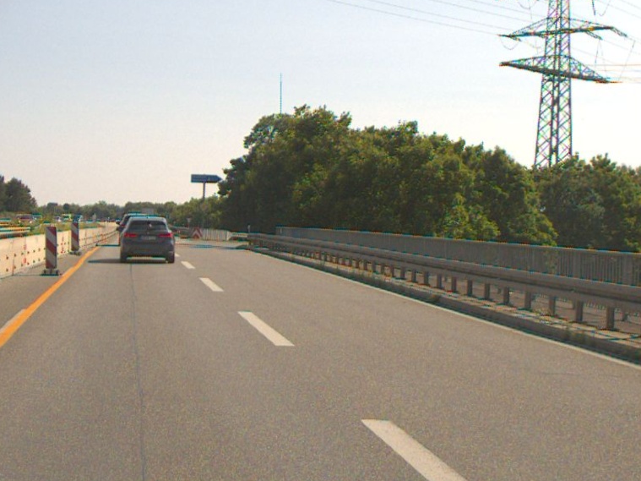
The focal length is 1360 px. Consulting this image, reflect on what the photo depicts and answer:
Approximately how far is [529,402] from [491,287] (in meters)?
14.6

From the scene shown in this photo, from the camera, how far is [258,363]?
1431 centimetres

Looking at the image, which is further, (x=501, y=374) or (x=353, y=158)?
(x=353, y=158)

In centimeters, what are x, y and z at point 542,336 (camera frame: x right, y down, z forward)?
(301, 124, 1916)

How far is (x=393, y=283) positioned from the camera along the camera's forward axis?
3109 centimetres

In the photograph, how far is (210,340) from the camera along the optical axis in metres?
16.9

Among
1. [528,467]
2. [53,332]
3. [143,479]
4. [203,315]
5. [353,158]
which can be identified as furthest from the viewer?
[353,158]

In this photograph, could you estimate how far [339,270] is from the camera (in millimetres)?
38707

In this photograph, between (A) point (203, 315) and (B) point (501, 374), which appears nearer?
(B) point (501, 374)

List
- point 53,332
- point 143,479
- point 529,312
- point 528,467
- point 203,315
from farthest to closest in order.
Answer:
point 529,312, point 203,315, point 53,332, point 528,467, point 143,479

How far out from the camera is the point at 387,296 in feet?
91.5

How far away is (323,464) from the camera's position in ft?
28.2

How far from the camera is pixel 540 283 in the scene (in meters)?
22.1

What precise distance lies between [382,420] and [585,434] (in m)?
1.49

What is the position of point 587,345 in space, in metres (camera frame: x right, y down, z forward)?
(3.36, 1.26, 17.86)

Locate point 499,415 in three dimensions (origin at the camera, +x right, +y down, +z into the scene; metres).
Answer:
(1.42, 1.33, 11.21)

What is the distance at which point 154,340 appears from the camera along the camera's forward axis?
651 inches

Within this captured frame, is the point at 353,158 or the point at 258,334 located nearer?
the point at 258,334

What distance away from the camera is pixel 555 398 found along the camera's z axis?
1233 centimetres

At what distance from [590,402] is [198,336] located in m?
6.60

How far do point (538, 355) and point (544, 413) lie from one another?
4.91 m

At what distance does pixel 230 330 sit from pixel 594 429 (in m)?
8.57

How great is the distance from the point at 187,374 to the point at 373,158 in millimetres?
49828
